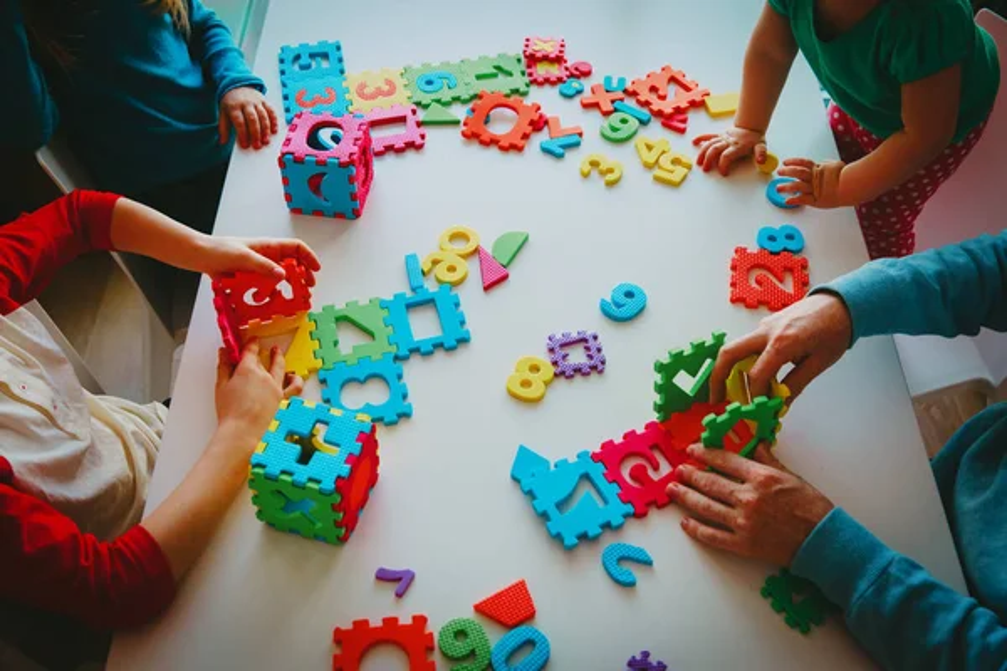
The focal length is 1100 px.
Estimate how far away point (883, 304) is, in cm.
111.4
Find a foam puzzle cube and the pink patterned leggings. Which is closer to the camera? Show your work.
Foam puzzle cube: pixel (314, 470), depth ~ 99.4 cm
Pink patterned leggings: pixel (902, 198), depth ~ 143.6 cm
Compare the depths: 99.4 < 143.6
Answer: foam puzzle cube
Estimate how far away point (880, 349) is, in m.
1.179
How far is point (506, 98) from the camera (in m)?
1.426
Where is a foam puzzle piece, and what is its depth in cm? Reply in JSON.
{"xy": [302, 430], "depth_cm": 102.0}
